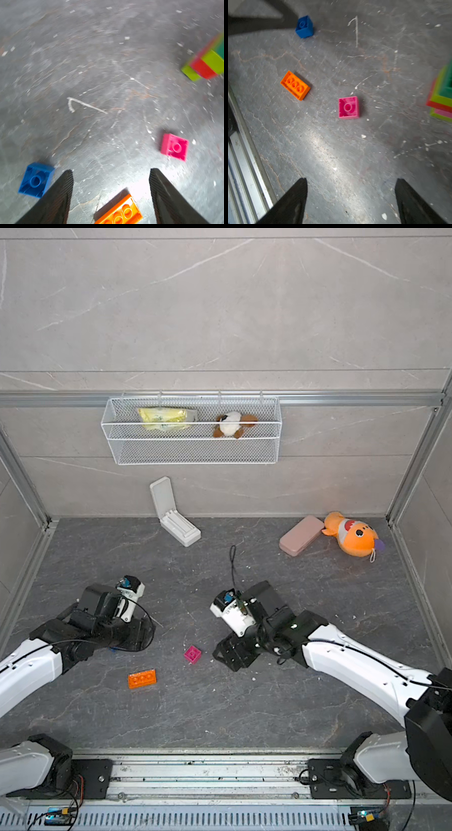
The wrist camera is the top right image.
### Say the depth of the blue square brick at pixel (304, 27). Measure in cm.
~27.9 centimetres

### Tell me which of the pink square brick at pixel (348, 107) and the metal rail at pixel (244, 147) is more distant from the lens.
the metal rail

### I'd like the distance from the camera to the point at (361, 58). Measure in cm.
~23.7 centimetres

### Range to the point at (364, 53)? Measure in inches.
~9.3 inches

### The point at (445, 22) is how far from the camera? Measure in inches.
~7.7 inches

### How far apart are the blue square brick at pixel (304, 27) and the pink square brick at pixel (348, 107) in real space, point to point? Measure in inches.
~7.7 inches

